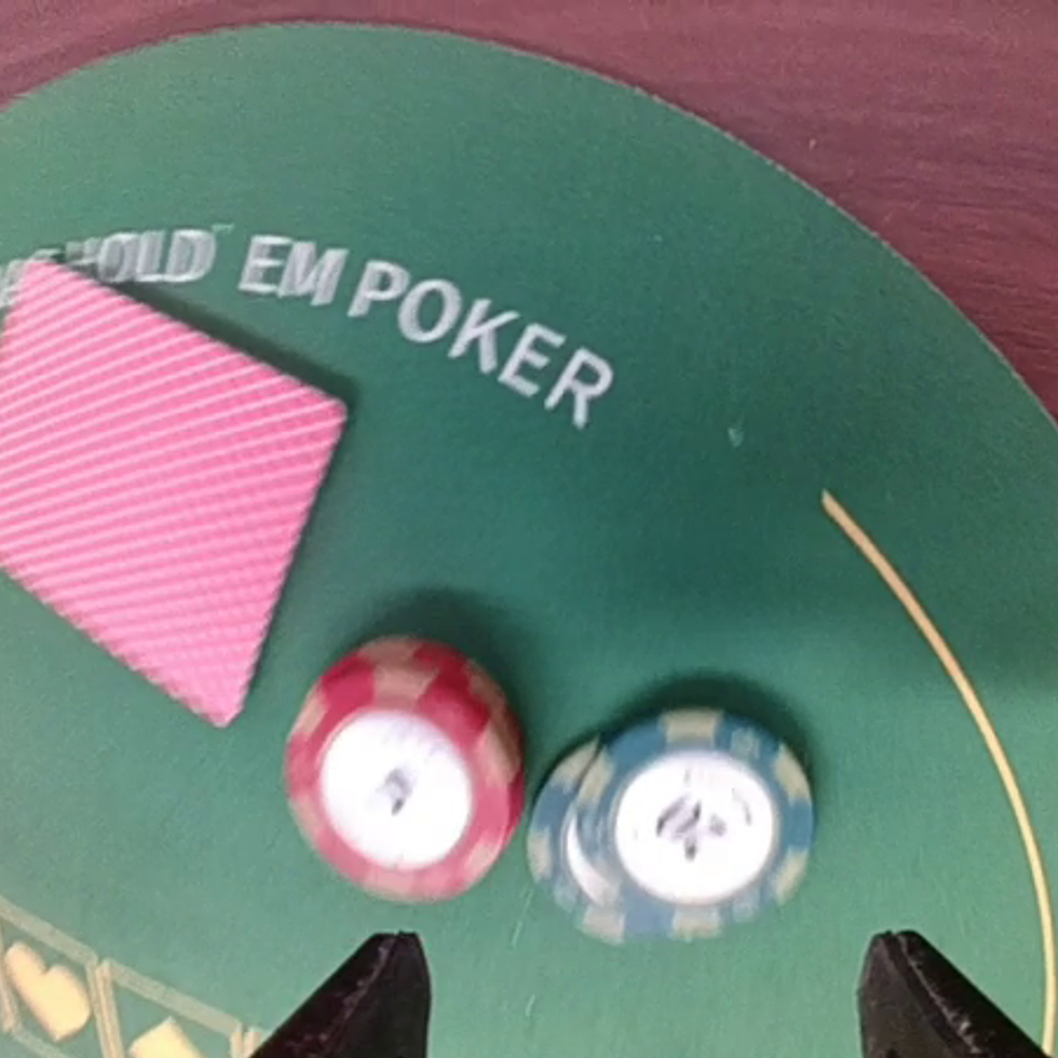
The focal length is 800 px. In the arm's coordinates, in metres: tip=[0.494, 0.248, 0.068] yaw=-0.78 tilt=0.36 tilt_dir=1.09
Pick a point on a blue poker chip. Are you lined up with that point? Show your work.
Blue poker chip: at (674, 824)
Where the gripper would land: (665, 868)
Gap right in the picture ≈ 0.001 m
Gap up in the picture ≈ 0.008 m
Picture right, in the arm's axes = (cos(yaw), sin(yaw)) = (cos(-0.78), sin(-0.78)) = (0.711, -0.703)
Picture up, in the arm's axes = (-sin(yaw), cos(yaw)) = (0.703, 0.711)
Move = gap right × picture right + gap up × picture up = 0.001 × (0.711, -0.703) + 0.008 × (0.703, 0.711) = (0.006, 0.005) m
New position = tip + move = (0.494, 0.248) + (0.006, 0.005) = (0.500, 0.253) m
Distance to move = √(0.006² + 0.005²) = 0.008 m
Lined up (within 0.02 m)? 0.008 < 0.02, so yes
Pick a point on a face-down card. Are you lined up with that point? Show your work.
Face-down card: at (144, 512)
Where the gripper would land: (665, 868)
Gap right in the picture ≈ -0.097 m
Gap up in the picture ≈ 0.061 m
Picture right, in the arm's axes = (cos(yaw), sin(yaw)) = (cos(-0.78), sin(-0.78)) = (0.711, -0.703)
Picture up, in the arm's axes = (-sin(yaw), cos(yaw)) = (0.703, 0.711)
Move = gap right × picture right + gap up × picture up = -0.097 × (0.711, -0.703) + 0.061 × (0.703, 0.711) = (-0.026, 0.112) m
New position = tip + move = (0.494, 0.248) + (-0.026, 0.112) = (0.468, 0.360) m
Distance to move = √((-0.026)² + 0.112²) = 0.115 m
Lined up (within 0.02 m)? 0.115 ≥ 0.02, so no
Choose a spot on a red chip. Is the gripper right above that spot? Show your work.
Red chip: at (404, 768)
Where the gripper would land: (665, 868)
Gap right in the picture ≈ -0.041 m
Gap up in the picture ≈ 0.019 m
Picture right, in the arm's axes = (cos(yaw), sin(yaw)) = (cos(-0.78), sin(-0.78)) = (0.711, -0.703)
Picture up, in the arm's axes = (-sin(yaw), cos(yaw)) = (0.703, 0.711)
Move = gap right × picture right + gap up × picture up = -0.041 × (0.711, -0.703) + 0.019 × (0.703, 0.711) = (-0.016, 0.042) m
New position = tip + move = (0.494, 0.248) + (-0.016, 0.042) = (0.478, 0.290) m
Distance to move = √((-0.016)² + 0.042²) = 0.045 m
Lined up (within 0.02 m)? 0.045 ≥ 0.02, so no
